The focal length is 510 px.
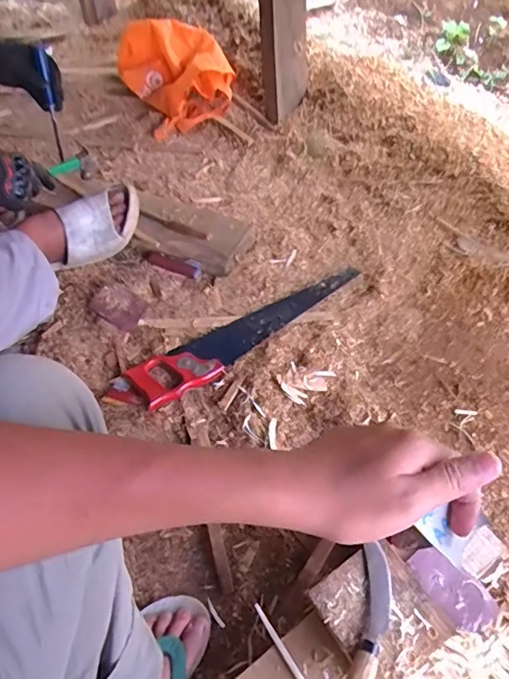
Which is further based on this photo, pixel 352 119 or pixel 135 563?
pixel 352 119

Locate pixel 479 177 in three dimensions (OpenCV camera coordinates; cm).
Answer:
(45.2, -32.6, 102.1)

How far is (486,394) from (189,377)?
1.532 ft

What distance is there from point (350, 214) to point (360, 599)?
756 millimetres

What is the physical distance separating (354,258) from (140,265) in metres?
0.42

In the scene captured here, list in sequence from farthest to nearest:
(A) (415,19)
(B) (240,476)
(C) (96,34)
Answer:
(A) (415,19)
(C) (96,34)
(B) (240,476)

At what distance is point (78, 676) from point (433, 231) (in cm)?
90.0

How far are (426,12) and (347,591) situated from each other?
2.62 metres

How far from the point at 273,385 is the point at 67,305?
1.428 ft

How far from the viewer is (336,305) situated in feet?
2.97

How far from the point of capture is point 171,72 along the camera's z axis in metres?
1.27

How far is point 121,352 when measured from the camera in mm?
880

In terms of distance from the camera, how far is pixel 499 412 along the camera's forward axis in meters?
0.77

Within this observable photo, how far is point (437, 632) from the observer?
516 mm

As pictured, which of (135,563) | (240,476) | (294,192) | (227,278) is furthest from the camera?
(294,192)

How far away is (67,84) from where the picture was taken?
129.7 centimetres

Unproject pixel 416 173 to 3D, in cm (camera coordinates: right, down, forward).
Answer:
(34.0, -34.9, 107.0)

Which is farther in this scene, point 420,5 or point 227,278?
point 420,5

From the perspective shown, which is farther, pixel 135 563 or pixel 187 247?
pixel 187 247

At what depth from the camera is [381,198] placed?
3.479 feet

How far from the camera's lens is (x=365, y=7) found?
238.2 cm

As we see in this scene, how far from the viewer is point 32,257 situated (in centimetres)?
85.3

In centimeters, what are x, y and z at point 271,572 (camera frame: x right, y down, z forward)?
(2.3, 30.4, 66.6)
